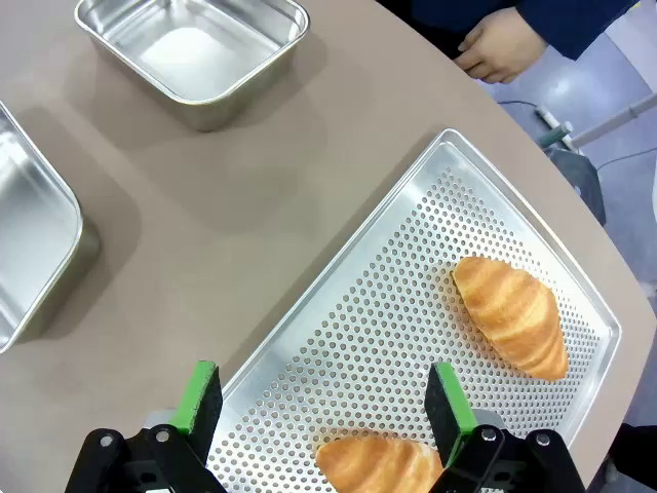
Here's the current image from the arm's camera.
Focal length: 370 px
The point at [603, 371] is at a depth of 31 cm.
A straight line from the point at [603, 371] to the point at [248, 301] would be 37 cm long.
The point at [528, 122] lies at roughly 148 cm from the camera.
The distance between the lens and the point at [603, 258] is 34 cm.
Depth-wise, of the point at [563, 135] and the point at [248, 301], the nearer is the point at [248, 301].
